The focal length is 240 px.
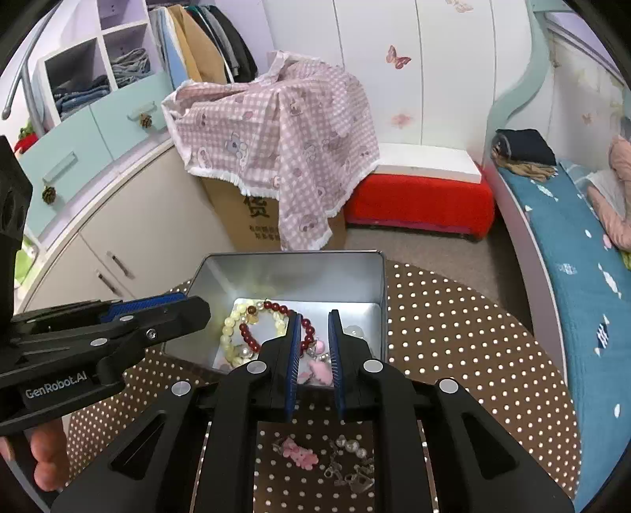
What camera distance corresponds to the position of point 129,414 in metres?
0.161

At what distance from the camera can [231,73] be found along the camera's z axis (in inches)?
33.33

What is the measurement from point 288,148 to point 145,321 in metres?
0.586

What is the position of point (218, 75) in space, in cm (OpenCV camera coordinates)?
(-39.6, -80.1, 76.1)

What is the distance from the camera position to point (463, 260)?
105.3 cm

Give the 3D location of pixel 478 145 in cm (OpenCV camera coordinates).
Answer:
(93.1, -65.2, 100.0)

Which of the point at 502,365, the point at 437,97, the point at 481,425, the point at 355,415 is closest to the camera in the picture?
the point at 481,425

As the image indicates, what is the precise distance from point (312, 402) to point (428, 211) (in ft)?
3.683

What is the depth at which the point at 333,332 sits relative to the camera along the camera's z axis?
0.330 ft

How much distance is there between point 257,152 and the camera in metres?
0.611

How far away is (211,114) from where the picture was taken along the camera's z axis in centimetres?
59.6

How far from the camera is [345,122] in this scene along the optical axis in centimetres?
82.3

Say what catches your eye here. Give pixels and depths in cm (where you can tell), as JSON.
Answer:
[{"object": "dark red bead bracelet", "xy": [249, 336]}, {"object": "open silver tin", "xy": [288, 268], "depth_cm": 18.8}, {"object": "pink checked cloth", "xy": [276, 126], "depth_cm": 56.7}, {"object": "pale yellow bead bracelet", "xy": [229, 328]}, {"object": "round polka-dot table", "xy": [454, 336], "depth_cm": 17.1}, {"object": "pink charm", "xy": [322, 371], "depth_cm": 17.2}]

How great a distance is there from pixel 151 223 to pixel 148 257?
11.1 cm

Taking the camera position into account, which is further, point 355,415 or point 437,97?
point 437,97

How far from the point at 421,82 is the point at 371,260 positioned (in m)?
1.260

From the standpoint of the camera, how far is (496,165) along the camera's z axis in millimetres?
876
